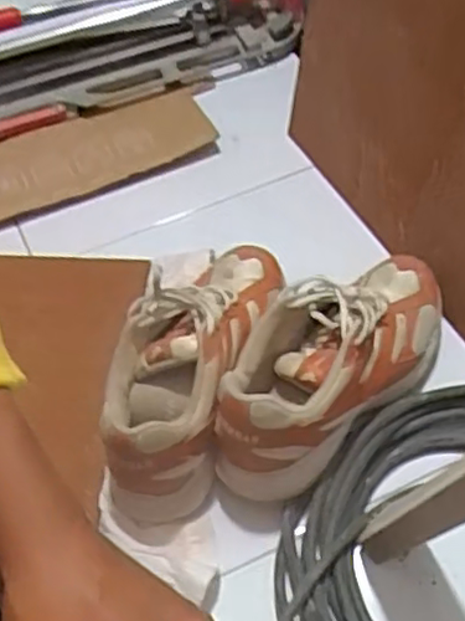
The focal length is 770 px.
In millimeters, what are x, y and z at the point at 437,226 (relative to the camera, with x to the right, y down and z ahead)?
(202, -79, 761)

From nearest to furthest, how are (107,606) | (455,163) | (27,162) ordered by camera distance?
(107,606) → (455,163) → (27,162)

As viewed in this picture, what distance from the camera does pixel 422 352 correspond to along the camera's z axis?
679 mm

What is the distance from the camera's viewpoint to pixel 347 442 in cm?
66.5

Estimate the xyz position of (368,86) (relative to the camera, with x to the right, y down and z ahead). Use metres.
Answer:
(0.146, -0.228, 0.848)

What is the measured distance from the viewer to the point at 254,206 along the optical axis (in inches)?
35.40

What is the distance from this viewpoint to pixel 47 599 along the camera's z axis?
0.291m

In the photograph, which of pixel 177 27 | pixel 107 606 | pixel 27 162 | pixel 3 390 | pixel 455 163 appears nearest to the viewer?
pixel 107 606

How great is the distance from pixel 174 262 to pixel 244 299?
0.429 ft

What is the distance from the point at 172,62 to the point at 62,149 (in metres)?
0.188

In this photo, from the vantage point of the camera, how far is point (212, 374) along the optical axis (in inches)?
24.42

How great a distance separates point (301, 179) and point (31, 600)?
0.697 meters

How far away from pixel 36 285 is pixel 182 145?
10.74 inches

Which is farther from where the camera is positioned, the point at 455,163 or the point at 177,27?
the point at 177,27

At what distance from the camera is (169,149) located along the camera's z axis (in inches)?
38.74

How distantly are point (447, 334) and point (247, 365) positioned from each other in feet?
0.758

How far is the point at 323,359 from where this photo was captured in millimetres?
647

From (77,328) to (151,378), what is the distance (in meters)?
0.173

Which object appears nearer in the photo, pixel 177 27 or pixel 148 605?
pixel 148 605

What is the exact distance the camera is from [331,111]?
902 millimetres

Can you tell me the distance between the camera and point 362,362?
61.9 cm

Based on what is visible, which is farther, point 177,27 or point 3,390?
point 177,27

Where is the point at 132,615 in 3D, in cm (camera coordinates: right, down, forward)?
(-4.0, 12.2, 29.7)
